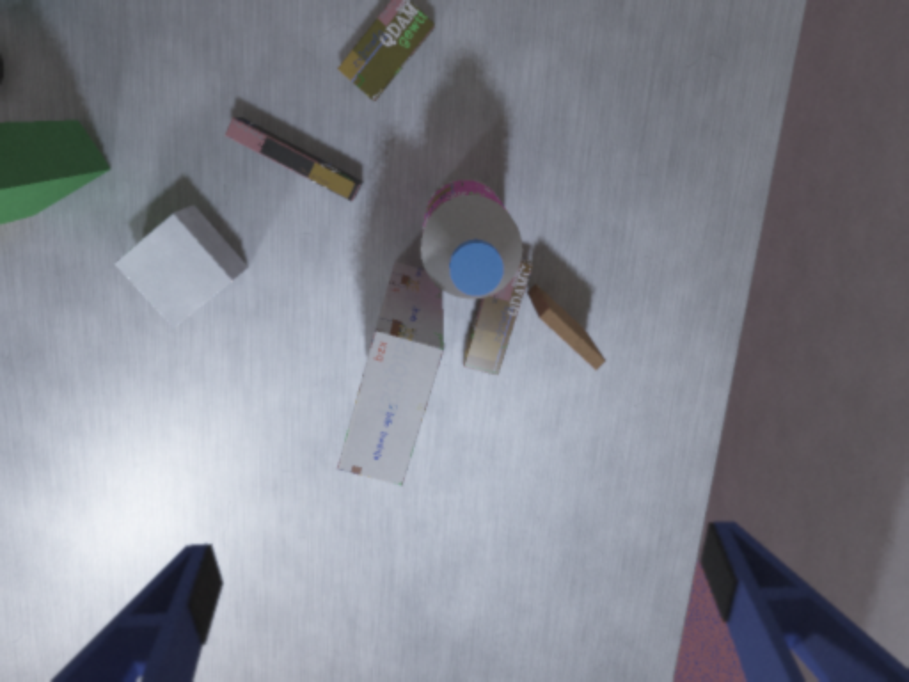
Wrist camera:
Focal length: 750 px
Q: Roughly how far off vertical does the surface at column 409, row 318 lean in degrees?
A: 0
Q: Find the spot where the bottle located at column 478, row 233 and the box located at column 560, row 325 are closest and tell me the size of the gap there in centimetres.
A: 4.9
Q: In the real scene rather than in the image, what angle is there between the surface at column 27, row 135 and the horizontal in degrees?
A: 90
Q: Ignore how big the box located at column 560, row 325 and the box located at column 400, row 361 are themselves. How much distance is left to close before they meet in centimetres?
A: 7.3
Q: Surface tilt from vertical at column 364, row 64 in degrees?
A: 90
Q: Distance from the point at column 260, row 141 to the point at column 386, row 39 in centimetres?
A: 12.0
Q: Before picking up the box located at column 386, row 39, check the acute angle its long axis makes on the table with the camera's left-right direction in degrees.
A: 49
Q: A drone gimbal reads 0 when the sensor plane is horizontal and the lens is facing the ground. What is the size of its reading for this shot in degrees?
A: 17
